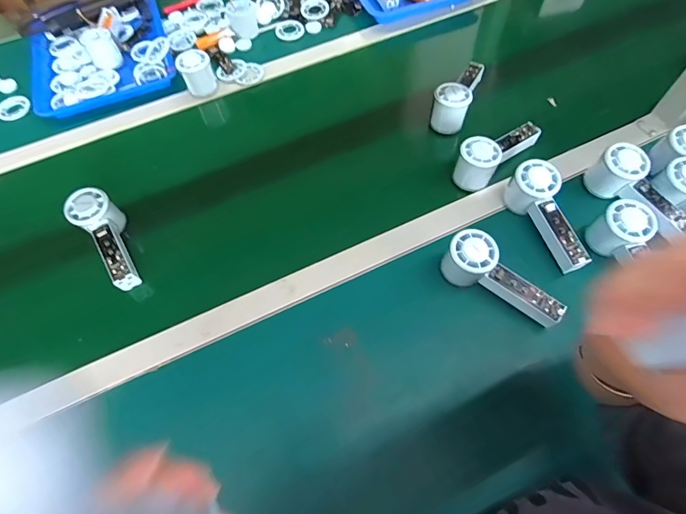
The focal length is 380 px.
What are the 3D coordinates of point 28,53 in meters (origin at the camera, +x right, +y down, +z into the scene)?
(-0.647, -0.417, 0.786)

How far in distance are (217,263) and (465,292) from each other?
0.363 meters

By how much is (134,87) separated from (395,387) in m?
0.703

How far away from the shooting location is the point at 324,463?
39.5cm

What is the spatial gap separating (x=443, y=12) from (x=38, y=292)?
1.114 meters

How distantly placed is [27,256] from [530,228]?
1060 millimetres

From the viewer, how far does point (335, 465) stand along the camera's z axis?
39.4 centimetres

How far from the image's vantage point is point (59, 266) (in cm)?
94.2

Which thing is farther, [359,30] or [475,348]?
[359,30]

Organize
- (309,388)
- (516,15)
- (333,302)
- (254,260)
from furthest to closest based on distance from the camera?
(516,15) > (254,260) > (333,302) > (309,388)

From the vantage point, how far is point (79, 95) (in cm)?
70.1

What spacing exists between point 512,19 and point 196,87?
1015mm

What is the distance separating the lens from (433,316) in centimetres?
48.7

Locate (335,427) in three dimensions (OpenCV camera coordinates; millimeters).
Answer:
(-8, 189, 423)

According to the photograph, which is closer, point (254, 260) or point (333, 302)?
point (333, 302)

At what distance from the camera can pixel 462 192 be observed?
596mm

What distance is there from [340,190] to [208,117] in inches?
13.98

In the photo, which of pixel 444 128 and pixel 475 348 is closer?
pixel 475 348

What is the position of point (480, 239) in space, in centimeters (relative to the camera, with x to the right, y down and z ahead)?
(16.8, -2.2, 46.9)

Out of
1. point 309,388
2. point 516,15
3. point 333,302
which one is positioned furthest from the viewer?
point 516,15

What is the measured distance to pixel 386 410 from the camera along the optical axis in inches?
17.43

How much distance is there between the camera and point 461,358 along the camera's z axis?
468 mm

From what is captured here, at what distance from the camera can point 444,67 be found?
102.6cm
